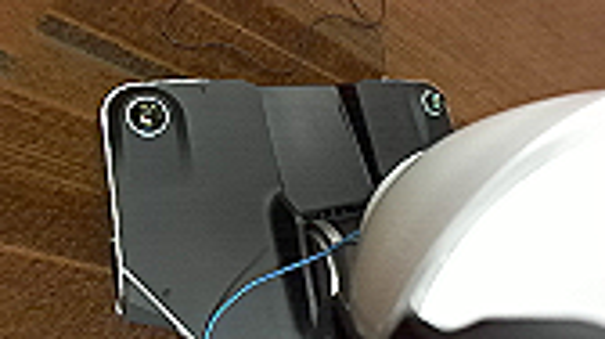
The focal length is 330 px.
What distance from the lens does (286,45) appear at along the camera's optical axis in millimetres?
883

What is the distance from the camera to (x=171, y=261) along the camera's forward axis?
407 millimetres

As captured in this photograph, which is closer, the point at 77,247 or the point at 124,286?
the point at 124,286

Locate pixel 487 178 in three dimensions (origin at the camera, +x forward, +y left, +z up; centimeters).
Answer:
(10.5, -5.9, -0.3)

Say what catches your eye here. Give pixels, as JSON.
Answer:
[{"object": "white bowl", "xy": [487, 218]}]

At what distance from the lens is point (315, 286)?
43.5cm

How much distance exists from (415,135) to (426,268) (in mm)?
595

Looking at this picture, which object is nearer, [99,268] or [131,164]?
[131,164]

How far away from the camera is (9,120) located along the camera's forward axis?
1.977ft

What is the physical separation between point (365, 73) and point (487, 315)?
90.8 cm

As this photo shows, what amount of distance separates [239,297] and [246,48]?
630mm

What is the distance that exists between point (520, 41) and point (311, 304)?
1396 millimetres

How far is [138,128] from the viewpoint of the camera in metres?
0.431

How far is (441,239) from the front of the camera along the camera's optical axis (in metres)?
0.100

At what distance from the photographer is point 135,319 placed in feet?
1.252

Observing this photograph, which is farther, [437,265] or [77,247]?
[77,247]

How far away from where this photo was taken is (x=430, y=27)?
1104mm

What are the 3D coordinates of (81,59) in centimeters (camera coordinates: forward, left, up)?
(66.5, 45.2, 22.5)
